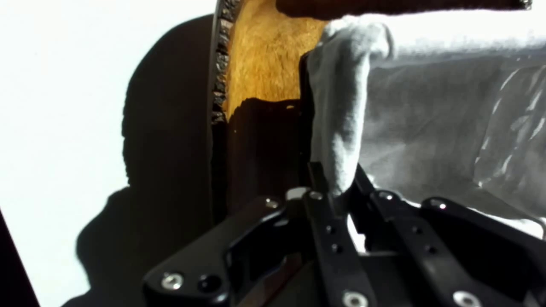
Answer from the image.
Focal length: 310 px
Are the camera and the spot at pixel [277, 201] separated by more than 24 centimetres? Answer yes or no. no
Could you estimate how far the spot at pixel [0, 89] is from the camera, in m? approximately 0.202 metres
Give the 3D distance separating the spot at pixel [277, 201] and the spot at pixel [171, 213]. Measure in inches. approximately 6.9 inches
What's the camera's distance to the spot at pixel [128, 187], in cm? approximately 25.1 centimetres
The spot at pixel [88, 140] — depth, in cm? approximately 22.9 centimetres
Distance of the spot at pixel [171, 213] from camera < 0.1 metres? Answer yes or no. no
